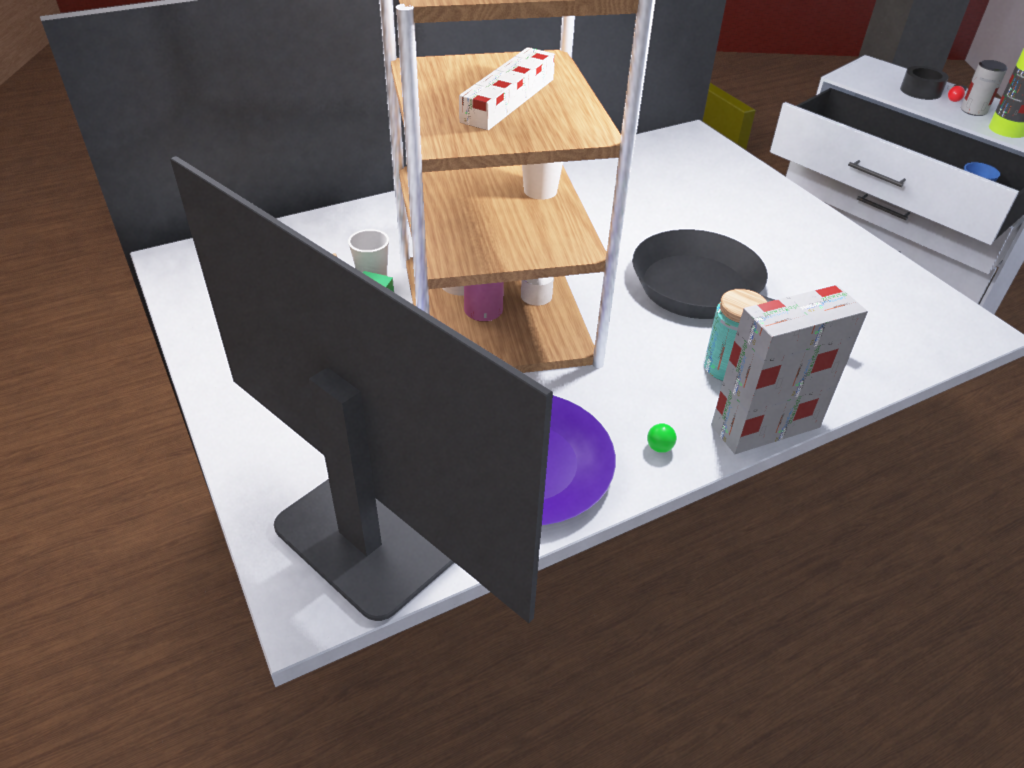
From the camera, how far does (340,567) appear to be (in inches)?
39.79

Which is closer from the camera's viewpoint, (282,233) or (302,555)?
(282,233)

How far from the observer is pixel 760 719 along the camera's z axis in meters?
1.69

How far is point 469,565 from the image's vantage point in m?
0.89

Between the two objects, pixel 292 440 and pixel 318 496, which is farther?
pixel 292 440

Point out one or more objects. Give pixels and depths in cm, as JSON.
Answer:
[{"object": "pan", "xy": [696, 270], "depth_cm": 150.9}, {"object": "cup", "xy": [374, 257], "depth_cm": 138.6}]

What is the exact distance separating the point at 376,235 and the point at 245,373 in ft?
1.47

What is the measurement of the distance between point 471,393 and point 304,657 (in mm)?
431

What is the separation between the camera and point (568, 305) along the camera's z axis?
1.40 metres

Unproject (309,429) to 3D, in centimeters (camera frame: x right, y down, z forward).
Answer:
(-25.2, 5.7, 101.2)

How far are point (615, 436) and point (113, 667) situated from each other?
125.3 cm

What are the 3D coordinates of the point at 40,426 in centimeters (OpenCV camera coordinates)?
(-129.7, 11.7, 223.9)

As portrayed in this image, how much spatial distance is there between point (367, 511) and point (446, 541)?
0.13 meters

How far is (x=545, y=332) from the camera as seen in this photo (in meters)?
1.34

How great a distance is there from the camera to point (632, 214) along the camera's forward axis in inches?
65.13

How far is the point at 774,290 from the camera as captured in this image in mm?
1477

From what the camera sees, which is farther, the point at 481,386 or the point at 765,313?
the point at 765,313

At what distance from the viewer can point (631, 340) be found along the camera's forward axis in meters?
1.36
